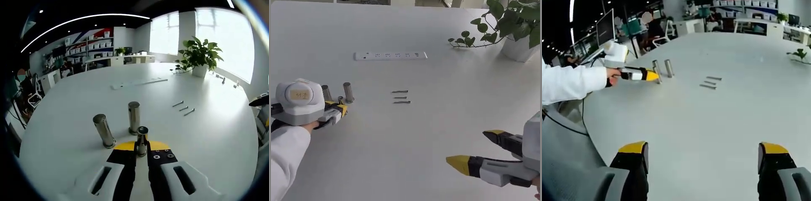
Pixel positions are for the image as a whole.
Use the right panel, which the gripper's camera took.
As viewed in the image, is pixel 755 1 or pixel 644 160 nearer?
pixel 644 160

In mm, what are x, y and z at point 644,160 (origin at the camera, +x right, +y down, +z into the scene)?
(-25, 43, 77)

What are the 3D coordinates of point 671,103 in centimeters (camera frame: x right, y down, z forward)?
(-1.3, 1.0, 31.7)

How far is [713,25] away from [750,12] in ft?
6.160

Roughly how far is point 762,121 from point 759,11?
554.4 centimetres

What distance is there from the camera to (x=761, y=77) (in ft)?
0.987

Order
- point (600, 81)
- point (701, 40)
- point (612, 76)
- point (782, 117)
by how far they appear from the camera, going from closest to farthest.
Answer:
point (782, 117) < point (600, 81) < point (612, 76) < point (701, 40)

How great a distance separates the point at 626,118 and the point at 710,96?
24.1cm

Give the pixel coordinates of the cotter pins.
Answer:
(709, 82)

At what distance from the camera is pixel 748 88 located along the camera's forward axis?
0.284 m

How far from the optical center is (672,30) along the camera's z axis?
326.6 cm

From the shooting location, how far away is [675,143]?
22.5cm

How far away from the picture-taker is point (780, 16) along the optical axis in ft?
4.918

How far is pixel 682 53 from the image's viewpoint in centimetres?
61.4

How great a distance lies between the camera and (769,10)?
101.01 inches

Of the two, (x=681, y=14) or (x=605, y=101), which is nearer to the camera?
(x=605, y=101)

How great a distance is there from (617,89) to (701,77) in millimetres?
350

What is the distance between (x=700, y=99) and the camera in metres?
0.303
